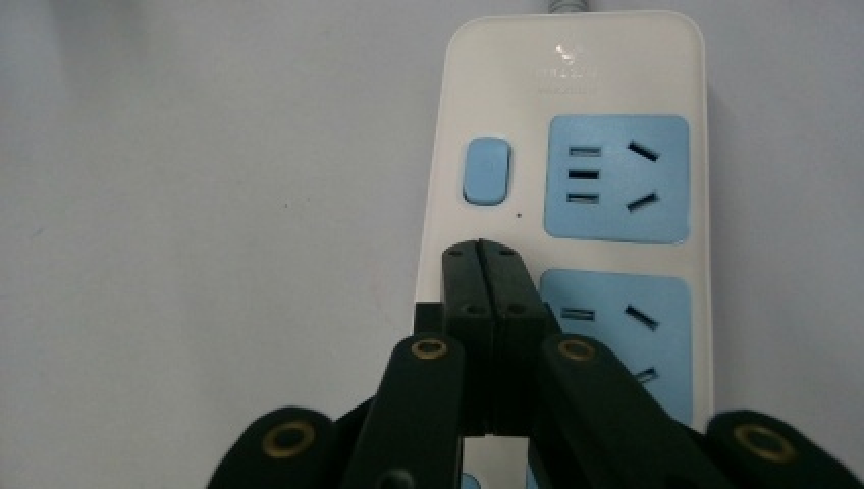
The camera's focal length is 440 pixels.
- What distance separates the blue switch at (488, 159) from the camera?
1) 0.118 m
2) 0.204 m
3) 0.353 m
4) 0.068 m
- 1
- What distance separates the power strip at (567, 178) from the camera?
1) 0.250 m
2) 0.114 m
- 2
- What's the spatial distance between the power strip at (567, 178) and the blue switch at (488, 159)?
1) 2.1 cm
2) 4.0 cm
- 1
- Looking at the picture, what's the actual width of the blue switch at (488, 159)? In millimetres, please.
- 11 mm
